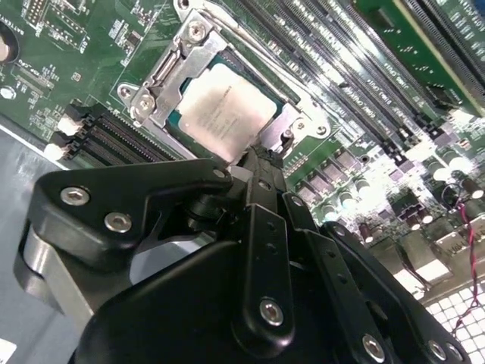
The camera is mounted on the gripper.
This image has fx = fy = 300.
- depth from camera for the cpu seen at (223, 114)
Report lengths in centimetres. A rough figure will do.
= 16
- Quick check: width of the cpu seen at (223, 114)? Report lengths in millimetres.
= 43
